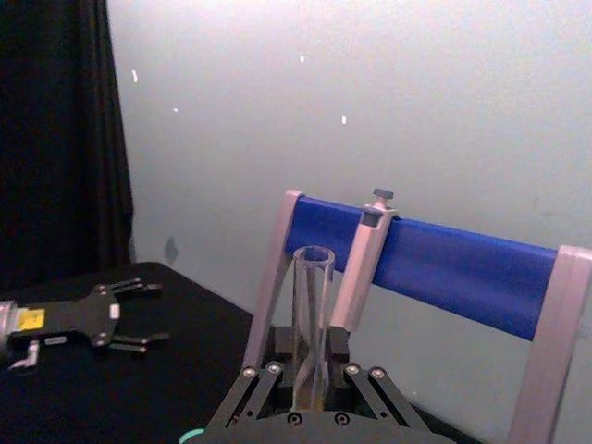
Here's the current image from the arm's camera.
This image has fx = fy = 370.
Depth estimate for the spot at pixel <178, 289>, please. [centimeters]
Approx. 78.2 centimeters.
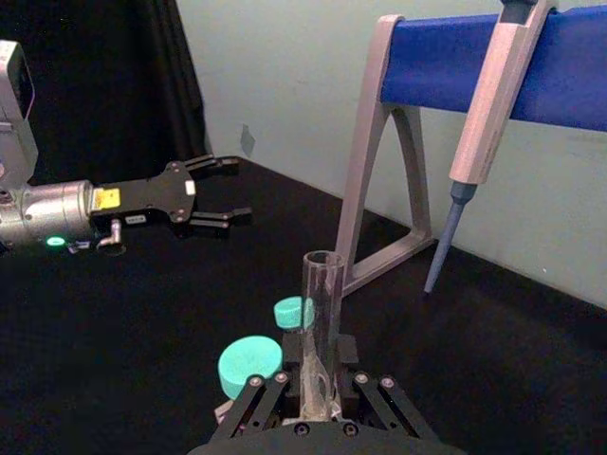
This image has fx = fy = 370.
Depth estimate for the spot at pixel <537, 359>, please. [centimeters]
Approx. 32.1 centimeters.
